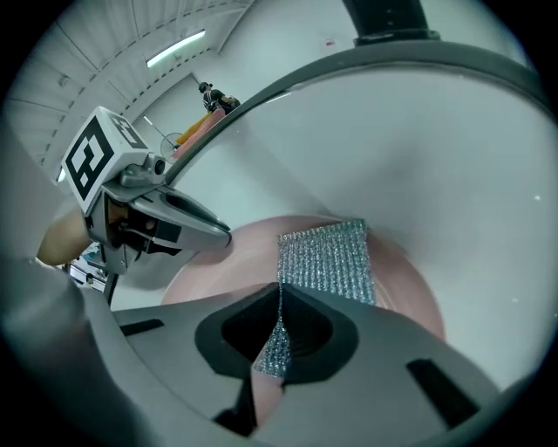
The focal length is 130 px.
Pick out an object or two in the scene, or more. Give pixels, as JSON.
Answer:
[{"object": "plate", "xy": [236, 258]}, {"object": "silvery mesh scrubber", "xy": [330, 260]}]

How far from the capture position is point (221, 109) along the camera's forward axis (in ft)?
2.675

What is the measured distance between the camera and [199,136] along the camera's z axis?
0.835 meters

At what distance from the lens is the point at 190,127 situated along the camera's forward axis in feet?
2.740
